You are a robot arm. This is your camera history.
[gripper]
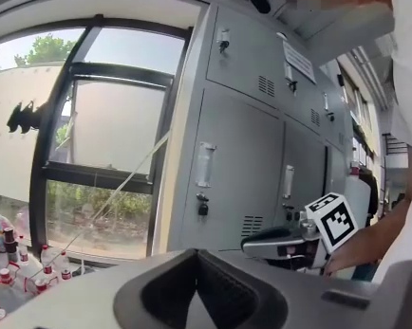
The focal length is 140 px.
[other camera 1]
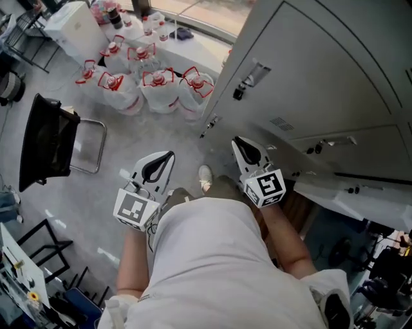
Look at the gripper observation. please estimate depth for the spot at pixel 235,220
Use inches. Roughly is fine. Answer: 14
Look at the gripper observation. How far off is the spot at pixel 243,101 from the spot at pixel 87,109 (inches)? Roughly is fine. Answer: 47
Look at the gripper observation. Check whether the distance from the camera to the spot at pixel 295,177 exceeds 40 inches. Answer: No
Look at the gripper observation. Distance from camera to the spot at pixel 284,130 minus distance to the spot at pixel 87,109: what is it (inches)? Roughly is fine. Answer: -18
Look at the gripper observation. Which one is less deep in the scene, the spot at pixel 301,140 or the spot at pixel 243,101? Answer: spot at pixel 243,101
